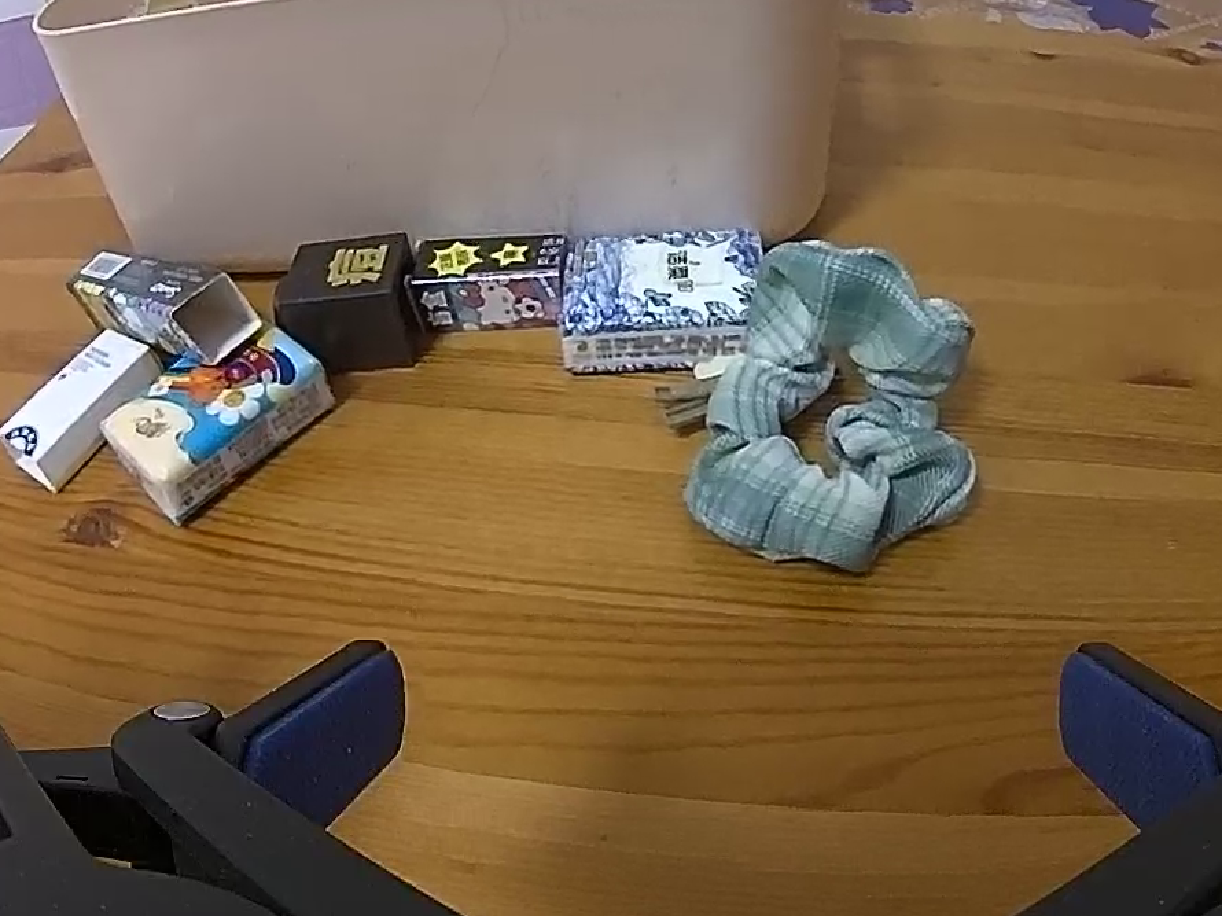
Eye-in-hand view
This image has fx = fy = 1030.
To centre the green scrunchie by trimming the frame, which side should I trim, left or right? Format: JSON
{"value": "left"}
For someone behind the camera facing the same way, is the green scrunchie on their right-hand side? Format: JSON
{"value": "yes"}
